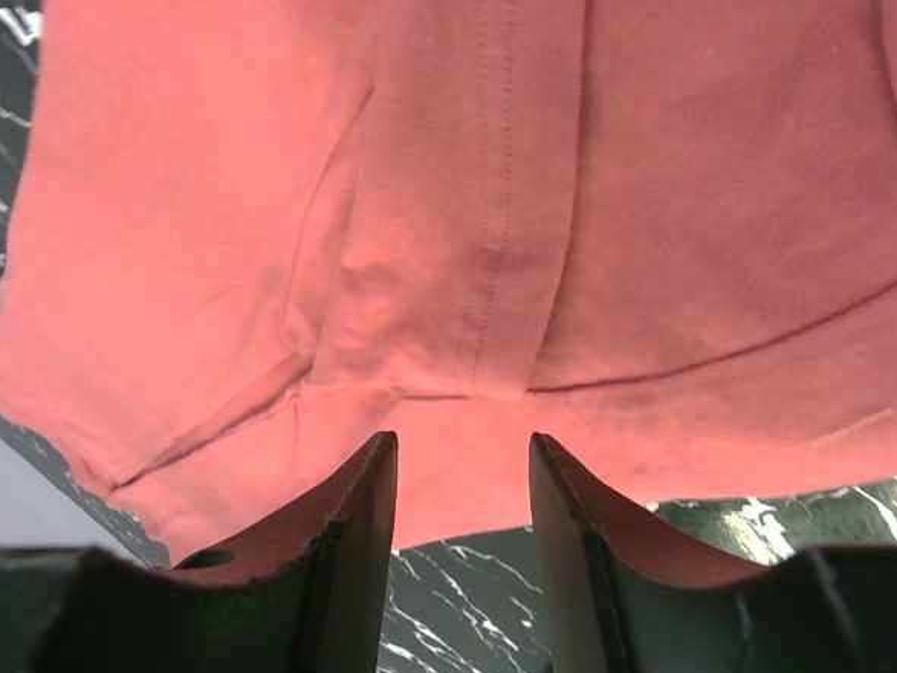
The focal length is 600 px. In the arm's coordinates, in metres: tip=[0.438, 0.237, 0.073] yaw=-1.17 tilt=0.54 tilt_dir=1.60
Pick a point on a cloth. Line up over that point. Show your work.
Cloth: at (637, 230)
Where the gripper would land: (522, 370)
Offset right in the picture ~ 0.023 m
Offset up in the picture ~ 0.044 m
Picture right, in the arm's axes = (cos(yaw), sin(yaw)) = (cos(-1.17), sin(-1.17)) = (0.390, -0.921)
Picture up, in the arm's axes = (-sin(yaw), cos(yaw)) = (0.921, 0.390)
Move = offset right * picture right + offset up * picture up = 0.023 * (0.390, -0.921) + 0.044 * (0.921, 0.390) = (0.049, -0.004) m
Target = tip + move = (0.438, 0.237) + (0.049, -0.004) = (0.487, 0.233) m
Distance to move = sqrt(0.049**2 + (-0.004)**2) = 0.049 m
Lined up before the move (within 0.02 m)? 0.049 >= 0.02, so no
